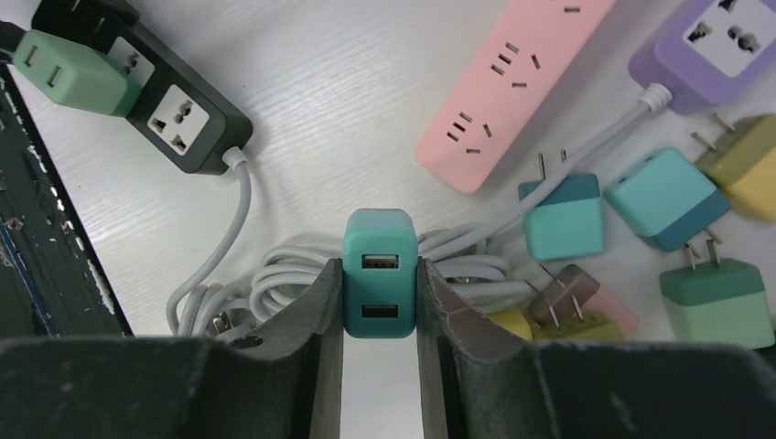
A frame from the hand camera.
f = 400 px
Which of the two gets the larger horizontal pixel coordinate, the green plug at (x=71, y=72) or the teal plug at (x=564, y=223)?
the teal plug
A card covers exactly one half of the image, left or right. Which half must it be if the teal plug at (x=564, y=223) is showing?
left
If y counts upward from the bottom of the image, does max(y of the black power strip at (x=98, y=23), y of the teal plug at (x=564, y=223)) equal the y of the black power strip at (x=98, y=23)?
yes
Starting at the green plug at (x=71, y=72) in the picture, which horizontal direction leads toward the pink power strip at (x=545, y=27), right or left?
right
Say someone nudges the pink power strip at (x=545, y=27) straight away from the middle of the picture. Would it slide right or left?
right
